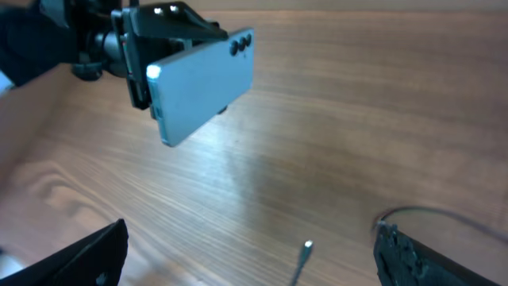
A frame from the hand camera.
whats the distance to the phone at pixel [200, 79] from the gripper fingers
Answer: about 16.3 centimeters
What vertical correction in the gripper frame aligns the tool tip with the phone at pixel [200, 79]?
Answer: 2.8 centimeters up
